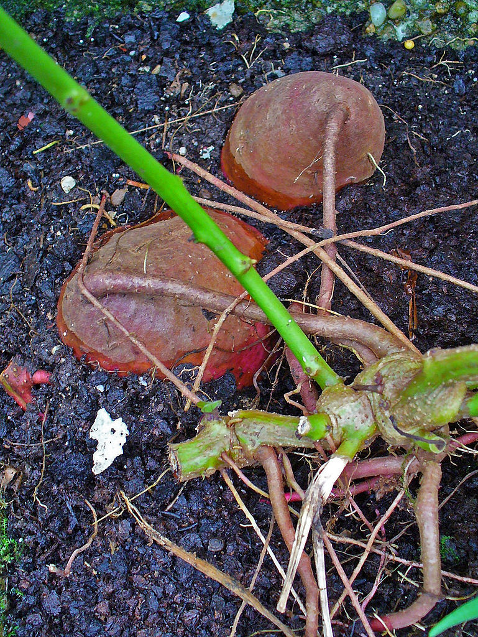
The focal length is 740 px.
the white plastic fragment at pixel [107, 440] grip opening (metres) = 0.015
point-to-point distance the white plastic fragment at pixel [107, 440]–the green plant stem at pixel [239, 441] (metres) = 0.069
length of the white plastic fragment at pixel [107, 440] (metres) = 0.026
farther from viewpoint the green plant stem at pixel [239, 441] vs the white plastic fragment at pixel [107, 440] = white plastic fragment
the reddish root at pixel [426, 553] distance to camera (metres) = 0.253
